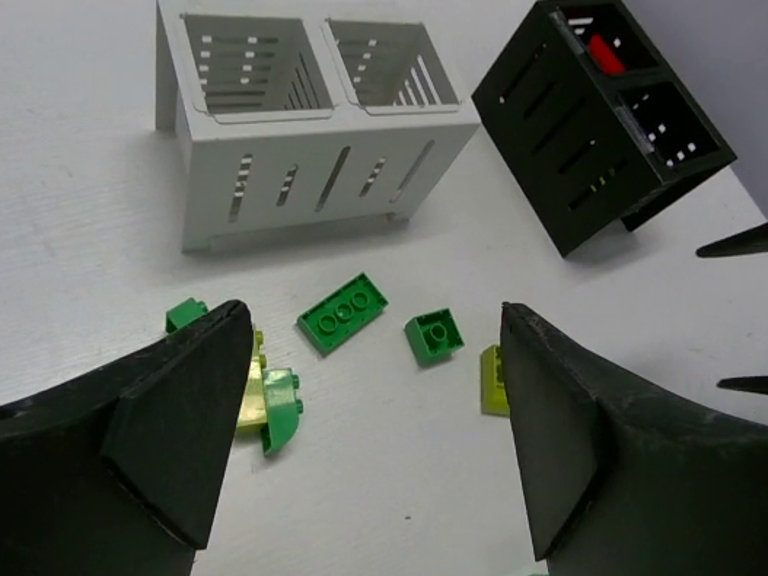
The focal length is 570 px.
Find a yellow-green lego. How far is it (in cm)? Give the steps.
Pixel: (494, 401)
Opposite edges: (486, 348), (496, 415)
Size in the image = sqrt((496 - 486)^2 + (415 - 348)^2) = 68 px
Actual size: about 5.0 cm
Depth = focal length * actual size / size in the image = 570 * 5.0 / 68 = 41.9 cm
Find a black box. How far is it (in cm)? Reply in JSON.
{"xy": [604, 139], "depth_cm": 45.8}
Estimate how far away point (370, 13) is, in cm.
39.4
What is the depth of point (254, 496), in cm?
35.2
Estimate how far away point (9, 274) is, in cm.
35.9
